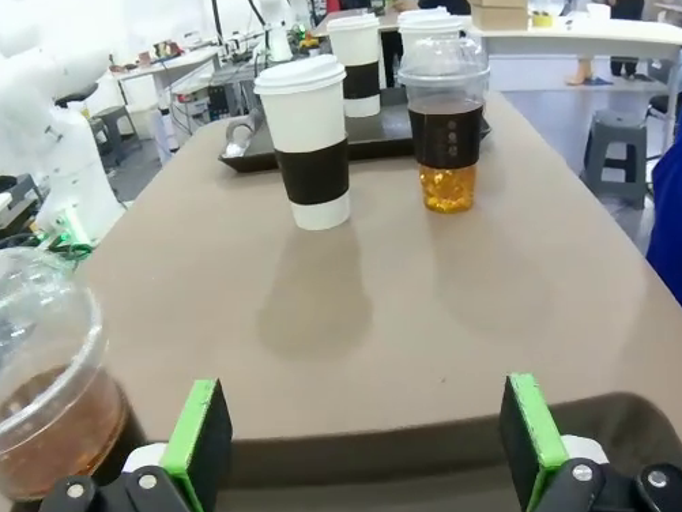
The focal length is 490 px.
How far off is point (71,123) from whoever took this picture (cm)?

77.6 cm.

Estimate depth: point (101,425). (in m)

0.162 m.

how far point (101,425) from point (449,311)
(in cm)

28.1 cm.

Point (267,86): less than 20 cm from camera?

No.

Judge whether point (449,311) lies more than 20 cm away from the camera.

Yes.

